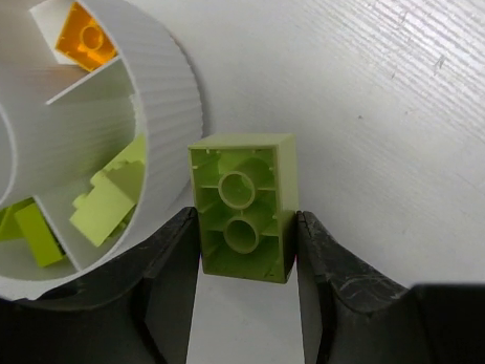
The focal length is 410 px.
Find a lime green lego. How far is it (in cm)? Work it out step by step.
Location: (46, 251)
Edge pixels: (24, 206), (52, 263)
Size in the image = √((52 - 24)² + (263 - 206)²) = 64 px
True size ≈ 3.3 cm
Distance from the camera = focal length × true size / size in the image = 410 × 3.3 / 64 = 21.1 cm
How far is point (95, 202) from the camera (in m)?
0.19
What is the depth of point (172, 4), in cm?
24.9
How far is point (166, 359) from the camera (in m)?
0.10
